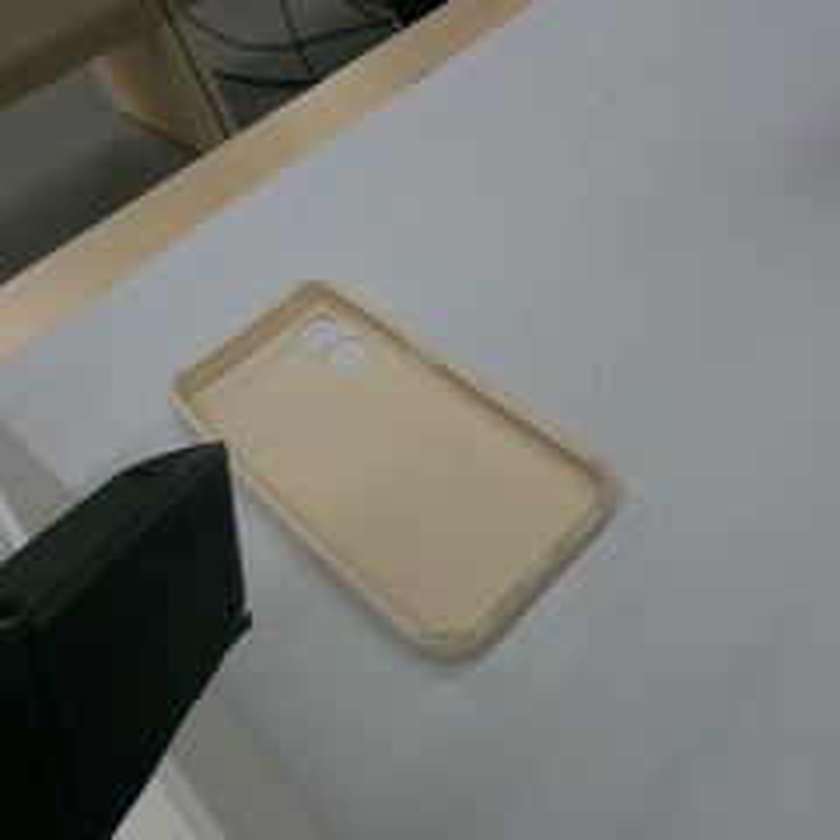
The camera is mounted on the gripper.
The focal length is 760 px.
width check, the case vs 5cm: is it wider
yes

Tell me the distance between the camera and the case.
about 26.5cm

